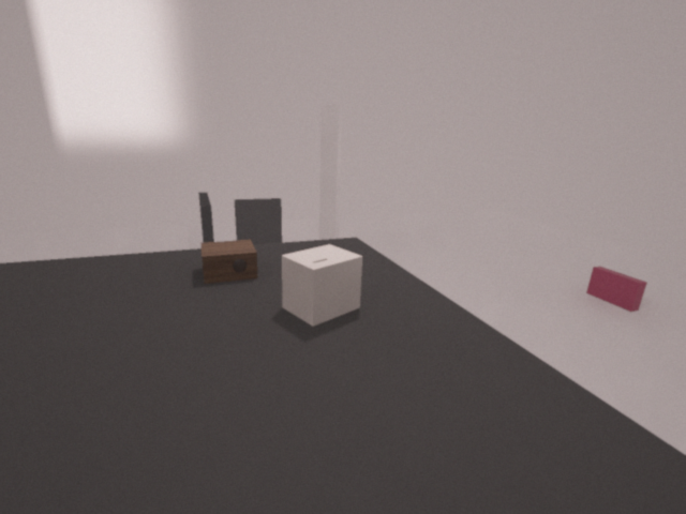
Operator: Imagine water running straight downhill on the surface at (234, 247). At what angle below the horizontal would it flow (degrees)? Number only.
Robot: 0
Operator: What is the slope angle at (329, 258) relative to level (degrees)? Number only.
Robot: 0
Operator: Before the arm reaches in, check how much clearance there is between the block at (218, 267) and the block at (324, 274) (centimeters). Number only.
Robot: 11
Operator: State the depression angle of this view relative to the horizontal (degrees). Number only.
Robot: 19
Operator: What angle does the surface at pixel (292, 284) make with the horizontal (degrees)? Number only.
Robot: 90
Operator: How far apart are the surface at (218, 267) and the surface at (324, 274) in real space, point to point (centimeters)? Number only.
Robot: 21
